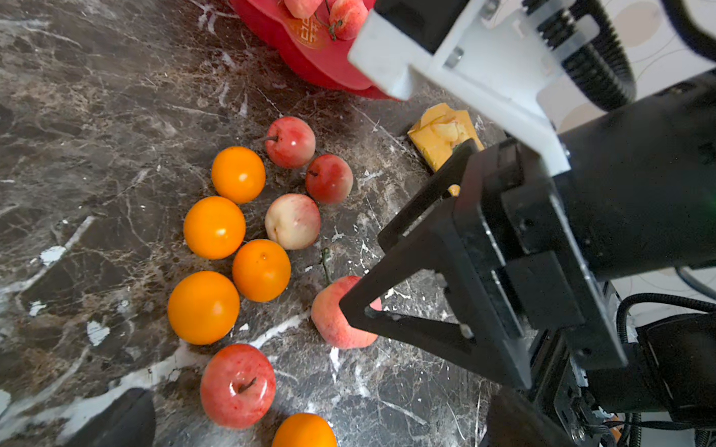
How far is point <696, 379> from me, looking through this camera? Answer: It's about 338 mm away.
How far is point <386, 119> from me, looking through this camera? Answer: It's about 387 mm away.
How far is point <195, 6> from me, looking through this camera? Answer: It's about 257 mm away.
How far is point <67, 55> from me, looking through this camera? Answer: It's about 177 mm away.
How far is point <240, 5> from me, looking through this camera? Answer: It's about 240 mm away.
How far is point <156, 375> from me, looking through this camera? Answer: It's about 154 mm away.
